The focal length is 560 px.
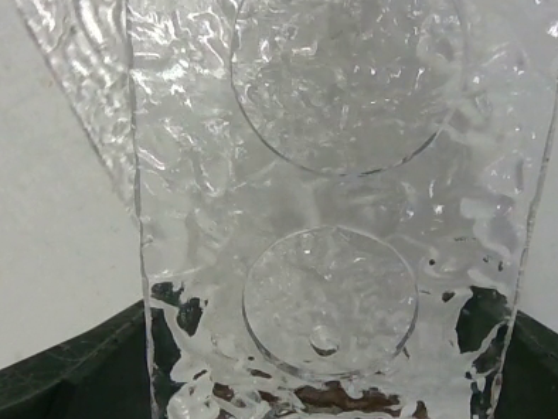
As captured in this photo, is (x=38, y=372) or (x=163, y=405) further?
(x=163, y=405)

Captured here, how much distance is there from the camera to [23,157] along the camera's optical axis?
0.248m

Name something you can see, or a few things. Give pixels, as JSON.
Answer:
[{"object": "clear tray", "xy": [344, 82]}]

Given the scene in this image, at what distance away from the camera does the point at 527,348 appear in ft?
0.320

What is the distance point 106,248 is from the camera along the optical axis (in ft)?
0.861

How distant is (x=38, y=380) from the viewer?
0.288 ft

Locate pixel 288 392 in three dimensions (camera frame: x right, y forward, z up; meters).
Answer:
(0.002, 0.113, -0.038)

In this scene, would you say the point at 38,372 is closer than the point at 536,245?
Yes

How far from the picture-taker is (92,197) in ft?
0.829

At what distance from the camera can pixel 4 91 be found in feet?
0.779

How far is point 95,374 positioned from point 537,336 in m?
0.081

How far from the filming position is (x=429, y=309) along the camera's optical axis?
0.109m

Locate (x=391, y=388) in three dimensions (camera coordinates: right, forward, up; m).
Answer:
(0.023, 0.112, -0.037)

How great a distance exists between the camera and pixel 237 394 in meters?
0.114

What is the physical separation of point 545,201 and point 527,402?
158 mm

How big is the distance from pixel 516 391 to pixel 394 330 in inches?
1.04

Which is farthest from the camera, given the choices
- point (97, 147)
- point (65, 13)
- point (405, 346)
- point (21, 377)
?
point (97, 147)
